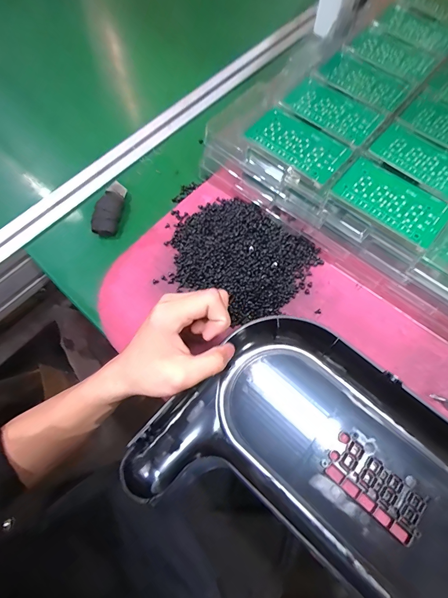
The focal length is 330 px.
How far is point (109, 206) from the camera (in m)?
0.389
